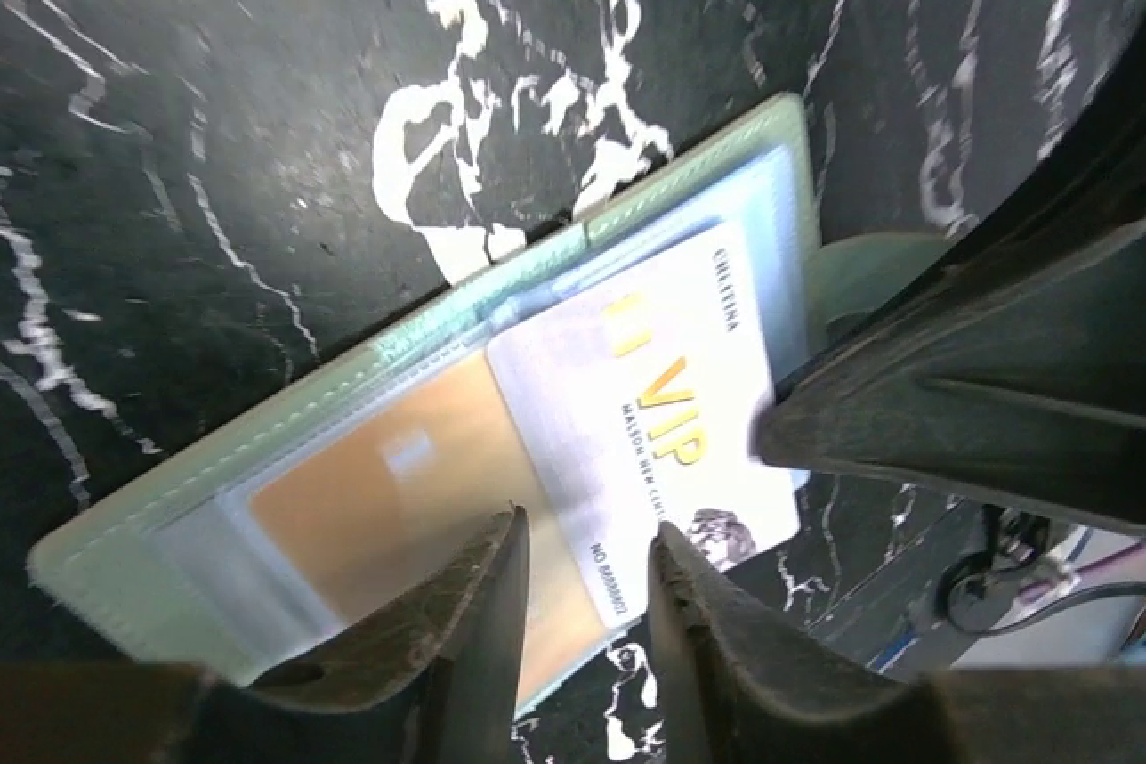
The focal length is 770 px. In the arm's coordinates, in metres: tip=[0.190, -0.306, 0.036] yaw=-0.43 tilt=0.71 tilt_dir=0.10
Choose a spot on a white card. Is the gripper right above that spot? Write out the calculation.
White card: at (632, 373)
Spot straight below the gripper: (549, 498)
Gap right in the picture ~ 0.018 m
Gap up in the picture ~ 0.024 m
Picture right, in the arm's axes = (cos(yaw), sin(yaw)) = (cos(-0.43), sin(-0.43)) = (0.909, -0.417)
Picture up, in the arm's axes = (-sin(yaw), cos(yaw)) = (0.417, 0.909)
Move = gap right * picture right + gap up * picture up = 0.018 * (0.909, -0.417) + 0.024 * (0.417, 0.909) = (0.026, 0.014) m
Goal = tip + move = (0.190, -0.306) + (0.026, 0.014) = (0.216, -0.292) m
Length of the move = sqrt(0.026**2 + 0.014**2) = 0.030 m
Lined up (within 0.02 m)? 0.030 >= 0.02, so no
